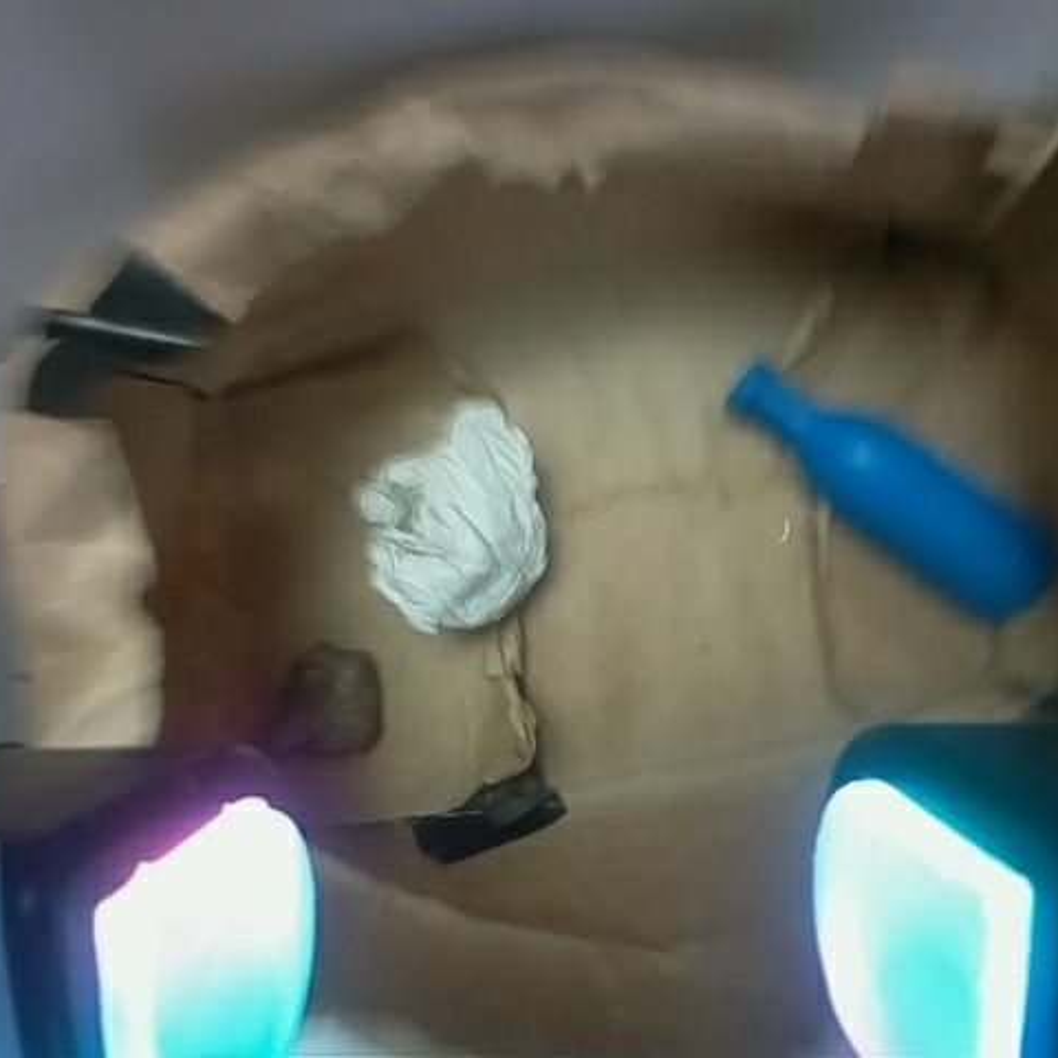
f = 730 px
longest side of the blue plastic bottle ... 10.8 cm.
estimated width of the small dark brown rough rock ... 3.1 cm.
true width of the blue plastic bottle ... 3.2 cm.
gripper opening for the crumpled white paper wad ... 5.7 cm.
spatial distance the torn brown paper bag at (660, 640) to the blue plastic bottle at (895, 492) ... 8.5 cm.
